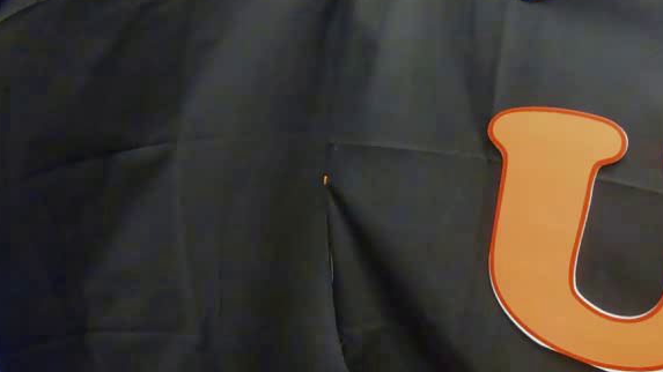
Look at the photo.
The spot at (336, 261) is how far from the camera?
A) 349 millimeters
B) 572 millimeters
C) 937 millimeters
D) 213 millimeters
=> B)
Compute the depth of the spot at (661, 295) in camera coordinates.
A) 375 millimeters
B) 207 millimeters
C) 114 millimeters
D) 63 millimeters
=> B)
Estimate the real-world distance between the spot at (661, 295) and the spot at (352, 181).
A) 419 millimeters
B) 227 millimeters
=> A)
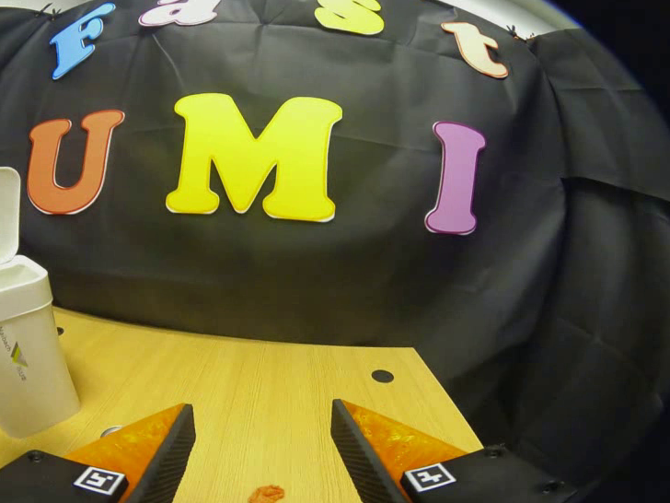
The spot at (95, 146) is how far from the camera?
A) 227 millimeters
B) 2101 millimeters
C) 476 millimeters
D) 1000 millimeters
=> C)
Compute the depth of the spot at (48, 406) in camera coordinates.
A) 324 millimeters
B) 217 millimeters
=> B)
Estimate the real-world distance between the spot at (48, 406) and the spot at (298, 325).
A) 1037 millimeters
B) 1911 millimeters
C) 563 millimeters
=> C)
